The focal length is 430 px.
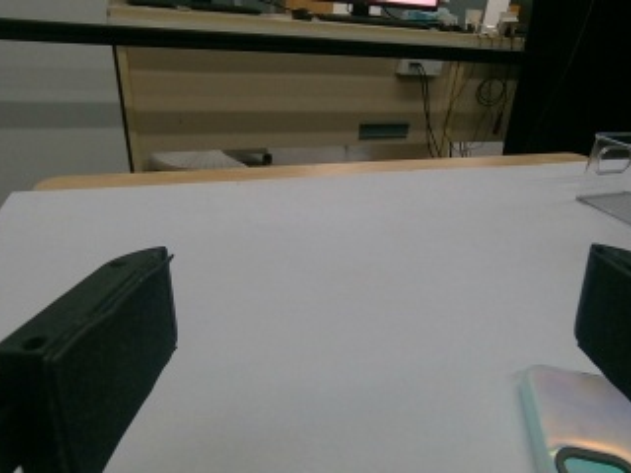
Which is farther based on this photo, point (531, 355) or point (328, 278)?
point (328, 278)

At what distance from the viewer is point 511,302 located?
0.284 metres

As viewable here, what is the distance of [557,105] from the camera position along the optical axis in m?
1.388

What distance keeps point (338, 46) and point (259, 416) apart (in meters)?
1.118

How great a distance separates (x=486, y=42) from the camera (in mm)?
1478

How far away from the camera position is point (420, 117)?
164.7 centimetres

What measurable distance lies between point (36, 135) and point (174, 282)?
125.2 cm

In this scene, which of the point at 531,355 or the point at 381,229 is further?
the point at 381,229

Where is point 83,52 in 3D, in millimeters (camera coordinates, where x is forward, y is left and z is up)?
(1204, 643, 512)

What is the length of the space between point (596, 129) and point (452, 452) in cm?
153.0

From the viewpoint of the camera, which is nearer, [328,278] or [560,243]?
[328,278]

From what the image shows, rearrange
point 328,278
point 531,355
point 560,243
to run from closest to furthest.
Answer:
1. point 531,355
2. point 328,278
3. point 560,243

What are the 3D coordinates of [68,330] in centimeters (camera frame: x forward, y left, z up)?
(6.4, 3.6, -1.4)

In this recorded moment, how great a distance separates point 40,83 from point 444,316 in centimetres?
134.8

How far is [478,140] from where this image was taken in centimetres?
177.5

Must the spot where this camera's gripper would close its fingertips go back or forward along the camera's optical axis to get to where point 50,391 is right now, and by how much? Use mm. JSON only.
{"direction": "back", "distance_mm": 54}

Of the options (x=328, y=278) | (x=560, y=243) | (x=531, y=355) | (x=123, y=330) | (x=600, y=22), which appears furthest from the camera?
(x=600, y=22)

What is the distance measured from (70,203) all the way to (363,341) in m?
0.288

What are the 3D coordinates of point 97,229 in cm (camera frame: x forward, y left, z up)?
(34.0, 17.0, 0.5)

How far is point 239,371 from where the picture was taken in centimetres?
21.8

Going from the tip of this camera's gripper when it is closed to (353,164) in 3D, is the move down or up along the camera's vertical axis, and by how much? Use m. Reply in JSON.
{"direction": "up", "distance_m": 0.106}

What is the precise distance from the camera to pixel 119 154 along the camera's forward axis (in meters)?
1.361

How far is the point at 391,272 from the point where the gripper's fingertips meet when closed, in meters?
0.201

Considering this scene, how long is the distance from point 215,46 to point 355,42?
37.1cm

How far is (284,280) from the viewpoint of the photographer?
293 mm

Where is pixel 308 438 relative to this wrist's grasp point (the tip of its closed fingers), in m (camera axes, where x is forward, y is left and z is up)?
(0.072, 0.016, -0.080)

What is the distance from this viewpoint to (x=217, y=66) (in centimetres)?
135.1
